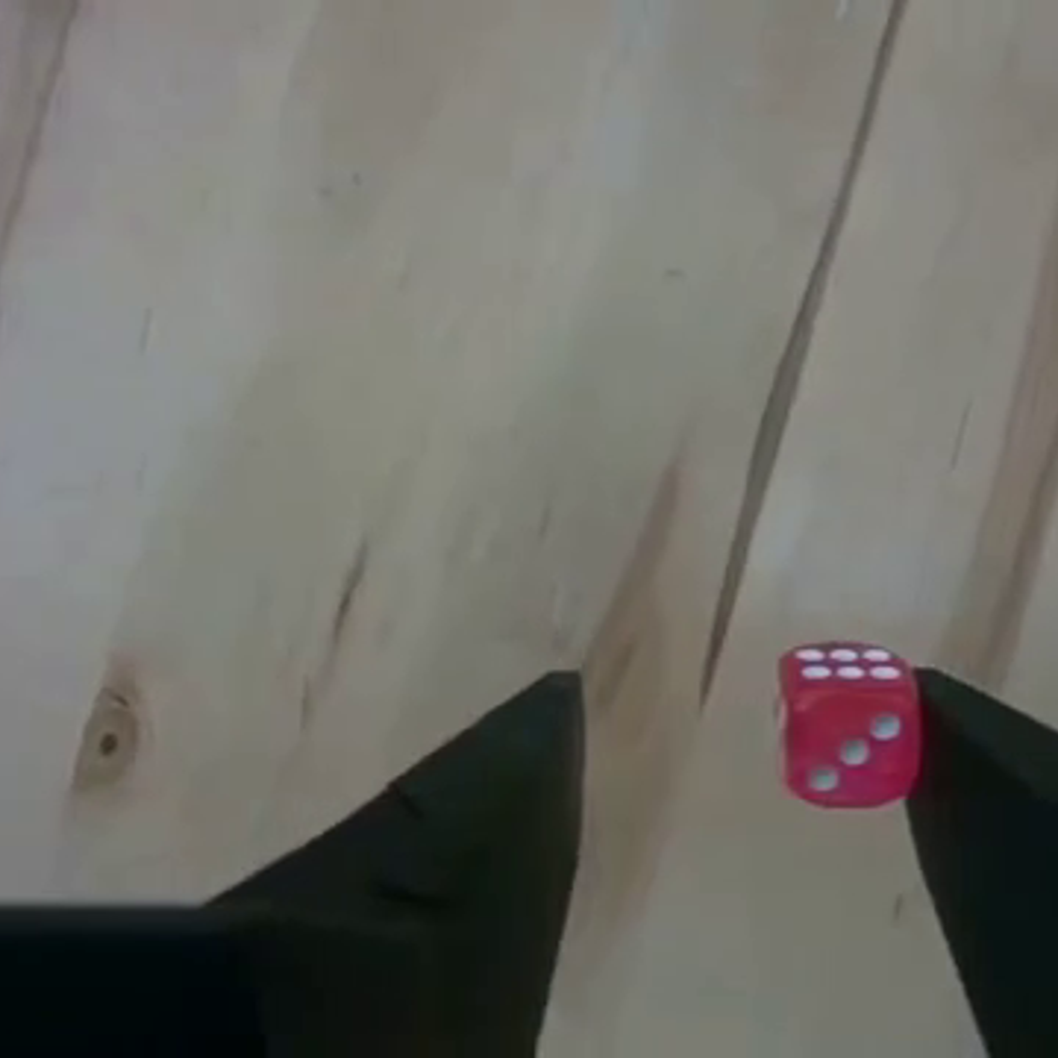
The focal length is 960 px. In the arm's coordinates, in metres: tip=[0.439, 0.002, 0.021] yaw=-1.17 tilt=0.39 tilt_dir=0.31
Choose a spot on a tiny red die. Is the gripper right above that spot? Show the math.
Tiny red die: at (850, 692)
Going straight down, the gripper lands at: (748, 704)
Offset right in the picture ~ 0.010 m
Offset up in the picture ~ 0.002 m
Picture right, in the arm's axes = (cos(yaw), sin(yaw)) = (cos(-1.17), sin(-1.17)) = (0.390, -0.921)
Picture up, in the arm's axes = (-sin(yaw), cos(yaw)) = (0.921, 0.390)
Move = offset right * picture right + offset up * picture up = 0.010 * (0.390, -0.921) + 0.002 * (0.921, 0.390) = (0.006, -0.008) m
Target = tip + move = (0.439, 0.002) + (0.006, -0.008) = (0.445, -0.006) m
Length of the move = sqrt(0.006**2 + (-0.008)**2) = 0.010 m
Lined up (within 0.02 m)? 0.010 < 0.02, so yes
